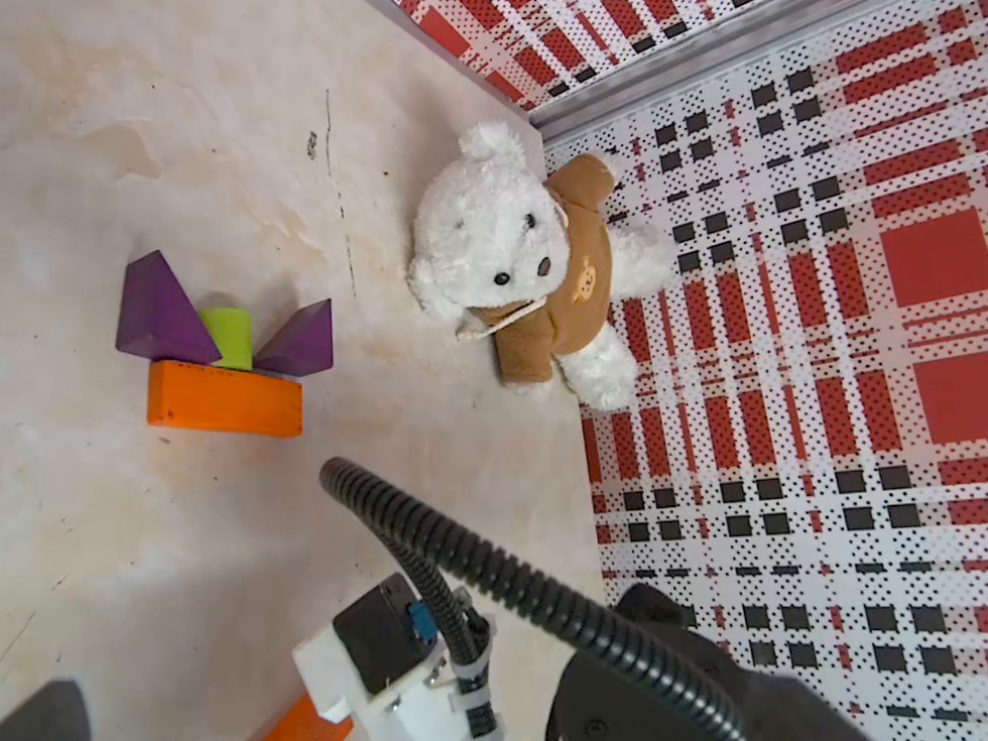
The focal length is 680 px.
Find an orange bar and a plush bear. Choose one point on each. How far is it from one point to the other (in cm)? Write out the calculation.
Orange bar: pixel (201, 396), depth ≈ 34.4 cm
Plush bear: pixel (523, 266), depth ≈ 51.4 cm
Offset across the image ≈ 20.6 cm
Depth offset = 51.4 - 34.4 = 17.0 cm
Distance = sqrt(offset across the image^2 + depth offset^2) = sqrt(20.6^2 + 17.0^2) = 26.7 cm
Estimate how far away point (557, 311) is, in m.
0.58
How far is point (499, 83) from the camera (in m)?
0.77
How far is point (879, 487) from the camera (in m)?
0.61
